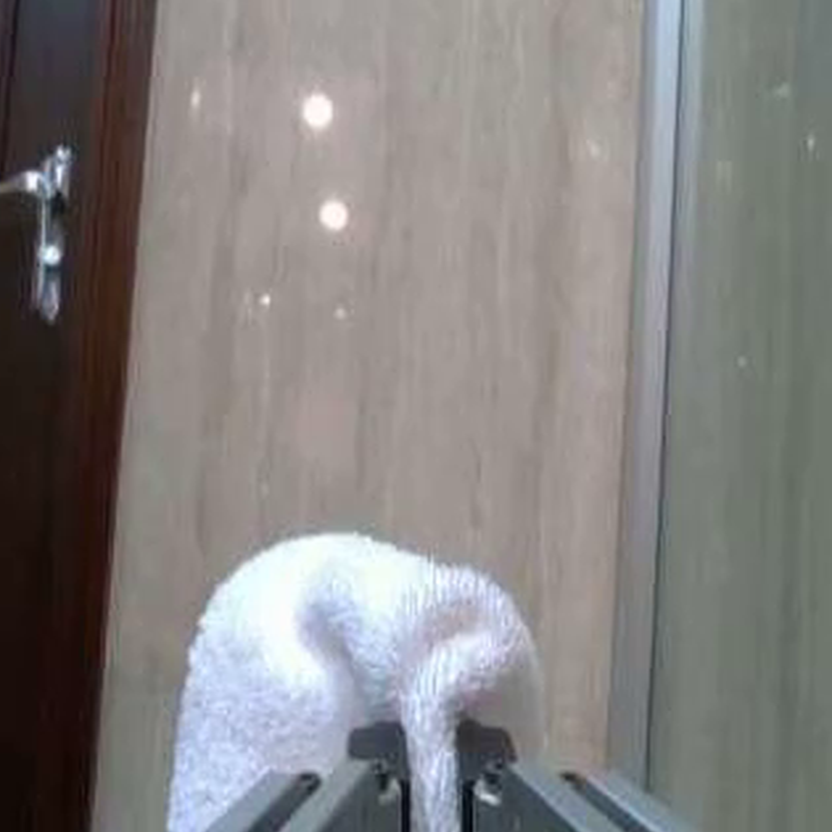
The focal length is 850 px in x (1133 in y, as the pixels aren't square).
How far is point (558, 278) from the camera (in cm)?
88.1
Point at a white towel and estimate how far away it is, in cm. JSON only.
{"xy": [336, 635], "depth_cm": 21.6}
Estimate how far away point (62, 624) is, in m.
0.830
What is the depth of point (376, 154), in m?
0.881
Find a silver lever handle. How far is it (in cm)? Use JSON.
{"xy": [43, 186], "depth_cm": 95.7}
